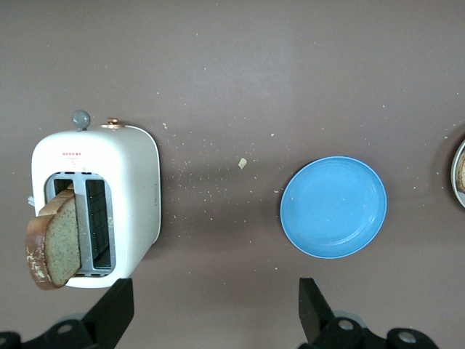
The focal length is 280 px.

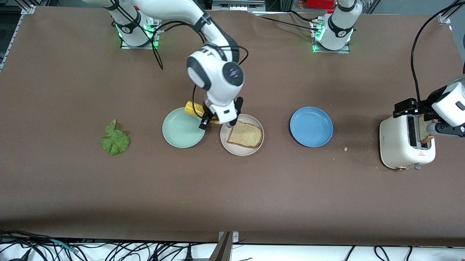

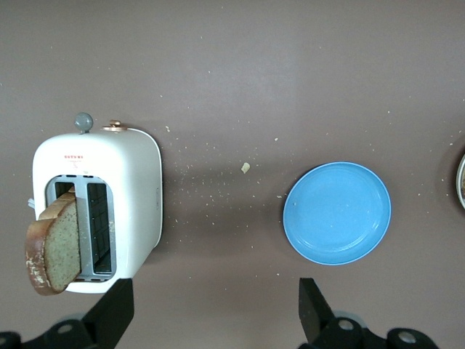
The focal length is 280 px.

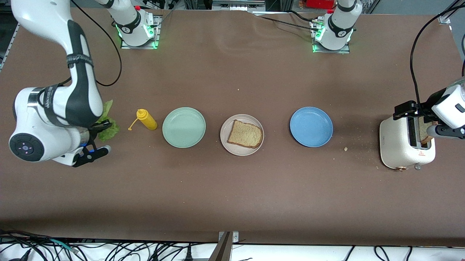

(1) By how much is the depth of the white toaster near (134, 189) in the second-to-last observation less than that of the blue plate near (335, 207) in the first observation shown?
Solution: 15.5 cm
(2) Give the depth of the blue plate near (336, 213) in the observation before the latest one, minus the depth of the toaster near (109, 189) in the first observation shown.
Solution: 16.5 cm
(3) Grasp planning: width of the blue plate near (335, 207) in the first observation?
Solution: 19.9 cm
